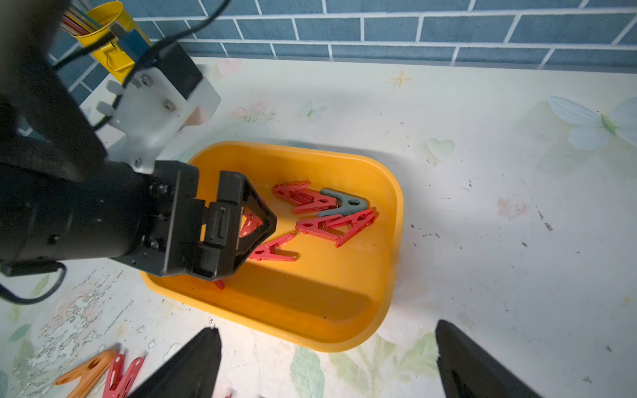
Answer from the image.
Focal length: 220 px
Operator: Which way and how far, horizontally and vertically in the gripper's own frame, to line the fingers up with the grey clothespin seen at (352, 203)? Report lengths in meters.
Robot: right by 0.037 m; down by 0.032 m
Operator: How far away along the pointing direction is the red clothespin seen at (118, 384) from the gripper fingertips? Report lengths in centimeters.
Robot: 6.7 cm
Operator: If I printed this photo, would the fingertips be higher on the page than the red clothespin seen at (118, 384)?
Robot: yes
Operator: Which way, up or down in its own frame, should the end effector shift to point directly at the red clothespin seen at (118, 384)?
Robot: down
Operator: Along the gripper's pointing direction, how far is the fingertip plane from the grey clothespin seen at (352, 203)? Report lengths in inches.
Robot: 7.2 in
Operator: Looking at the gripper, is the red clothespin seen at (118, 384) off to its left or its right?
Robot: left
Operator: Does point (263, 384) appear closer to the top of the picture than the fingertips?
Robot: no
